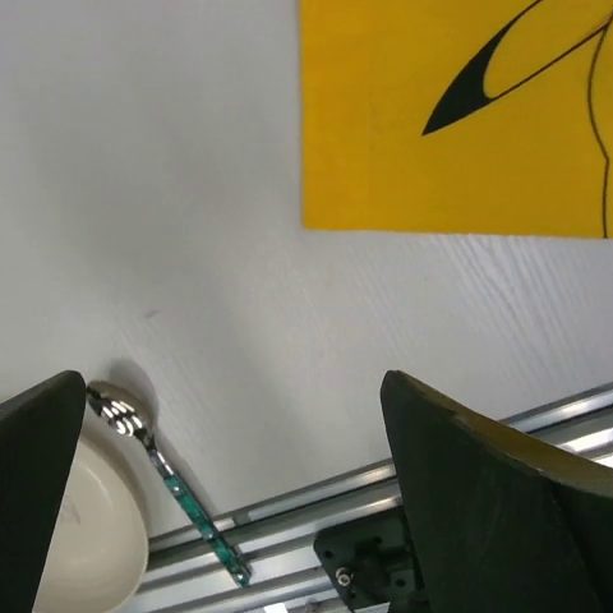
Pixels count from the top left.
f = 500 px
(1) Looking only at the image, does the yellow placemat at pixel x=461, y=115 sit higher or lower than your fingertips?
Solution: The yellow placemat at pixel x=461, y=115 is higher in the image.
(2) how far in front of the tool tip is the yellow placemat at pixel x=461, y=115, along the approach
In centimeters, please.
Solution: 19.3 cm along the approach axis.
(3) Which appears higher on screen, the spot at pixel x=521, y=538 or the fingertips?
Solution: The fingertips are higher in the shot.
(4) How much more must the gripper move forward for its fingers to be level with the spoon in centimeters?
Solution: 10.2 cm more.
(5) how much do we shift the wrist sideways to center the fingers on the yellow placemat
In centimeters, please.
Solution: Around 13.2 cm right.
